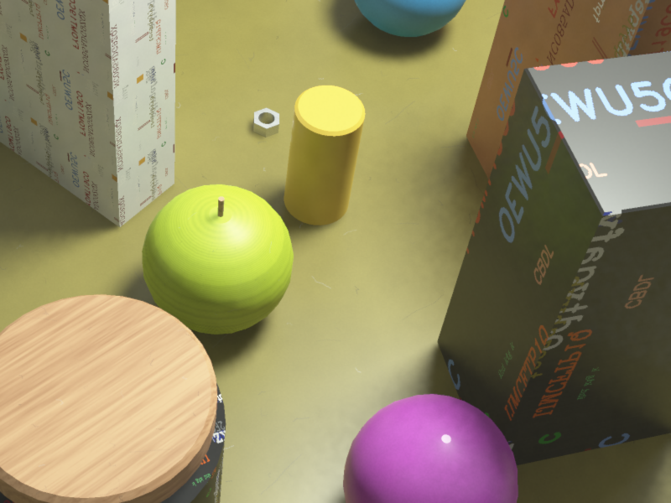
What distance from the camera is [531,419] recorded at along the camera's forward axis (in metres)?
0.47

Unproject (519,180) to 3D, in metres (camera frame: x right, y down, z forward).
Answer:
(0.066, -0.025, 0.421)

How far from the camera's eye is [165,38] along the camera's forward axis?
0.49 metres

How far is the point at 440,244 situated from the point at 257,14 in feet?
0.60

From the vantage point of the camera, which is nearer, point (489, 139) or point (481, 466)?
point (481, 466)

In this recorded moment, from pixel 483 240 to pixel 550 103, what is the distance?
0.08 m

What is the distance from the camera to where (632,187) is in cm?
37.3

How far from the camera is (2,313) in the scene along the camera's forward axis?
1.699 ft

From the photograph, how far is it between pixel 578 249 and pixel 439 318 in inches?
6.47

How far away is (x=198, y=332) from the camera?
1.717 feet

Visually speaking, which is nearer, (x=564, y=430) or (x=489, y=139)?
(x=564, y=430)

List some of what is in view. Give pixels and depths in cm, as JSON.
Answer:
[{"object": "nut", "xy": [266, 117], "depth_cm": 60.6}]

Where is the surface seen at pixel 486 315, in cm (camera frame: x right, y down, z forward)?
(6.0, 2.6, 47.1)

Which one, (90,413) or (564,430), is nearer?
(90,413)

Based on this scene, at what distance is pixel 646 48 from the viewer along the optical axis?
45.5cm

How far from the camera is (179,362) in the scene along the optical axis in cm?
38.3

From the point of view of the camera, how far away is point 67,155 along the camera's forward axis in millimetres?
543

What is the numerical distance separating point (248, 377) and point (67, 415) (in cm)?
15.2
